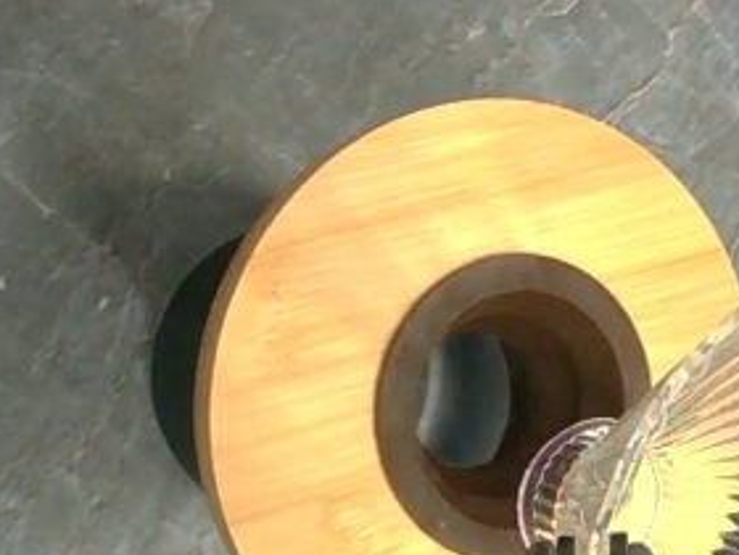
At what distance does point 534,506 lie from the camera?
222mm

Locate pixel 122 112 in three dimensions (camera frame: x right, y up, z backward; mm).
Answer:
(-65, 44, -340)

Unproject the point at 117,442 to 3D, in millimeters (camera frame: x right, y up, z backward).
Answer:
(-69, -47, -339)

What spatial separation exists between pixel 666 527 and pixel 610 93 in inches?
9.94

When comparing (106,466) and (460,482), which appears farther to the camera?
(106,466)

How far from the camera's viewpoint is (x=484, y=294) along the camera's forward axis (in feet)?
0.720

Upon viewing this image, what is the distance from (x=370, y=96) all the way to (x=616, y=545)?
0.828 feet

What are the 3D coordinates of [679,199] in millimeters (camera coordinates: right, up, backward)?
(65, 17, -236)

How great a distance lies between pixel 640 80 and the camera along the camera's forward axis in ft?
1.320

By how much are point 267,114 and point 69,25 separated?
0.056m

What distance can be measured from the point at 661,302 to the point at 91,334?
0.557ft

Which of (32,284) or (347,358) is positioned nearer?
(347,358)

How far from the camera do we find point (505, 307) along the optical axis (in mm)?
227

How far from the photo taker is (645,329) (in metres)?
0.233

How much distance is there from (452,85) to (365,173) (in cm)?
17.2

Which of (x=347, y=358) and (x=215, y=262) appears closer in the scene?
(x=347, y=358)

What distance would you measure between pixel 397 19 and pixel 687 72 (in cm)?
11.2

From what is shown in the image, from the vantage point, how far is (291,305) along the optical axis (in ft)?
0.679

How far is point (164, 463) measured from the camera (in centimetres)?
34.3

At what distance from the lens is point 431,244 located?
216mm

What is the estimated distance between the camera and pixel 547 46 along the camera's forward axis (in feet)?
1.274
